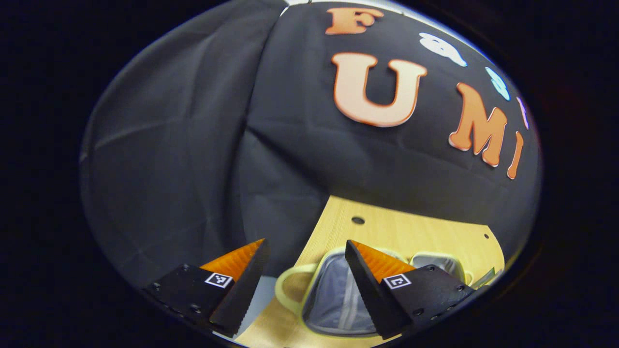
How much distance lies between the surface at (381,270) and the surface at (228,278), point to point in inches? 3.8in
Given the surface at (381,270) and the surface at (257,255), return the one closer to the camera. The surface at (381,270)
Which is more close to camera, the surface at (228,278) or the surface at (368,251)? The surface at (228,278)
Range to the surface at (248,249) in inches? 4.5in
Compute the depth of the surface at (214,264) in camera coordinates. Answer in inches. 3.2in
